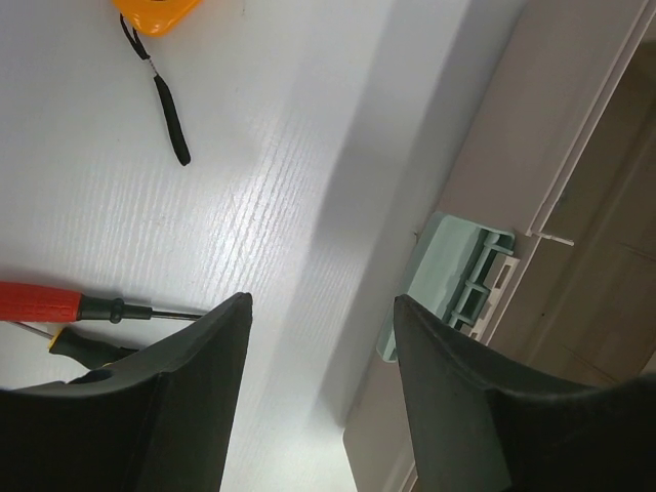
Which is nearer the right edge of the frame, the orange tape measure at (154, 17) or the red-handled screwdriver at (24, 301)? the orange tape measure
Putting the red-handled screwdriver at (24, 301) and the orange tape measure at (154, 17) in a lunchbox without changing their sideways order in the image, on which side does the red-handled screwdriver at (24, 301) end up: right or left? left
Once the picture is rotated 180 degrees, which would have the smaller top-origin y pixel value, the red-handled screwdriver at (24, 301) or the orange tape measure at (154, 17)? the red-handled screwdriver
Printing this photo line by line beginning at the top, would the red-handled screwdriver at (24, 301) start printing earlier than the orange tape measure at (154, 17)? no
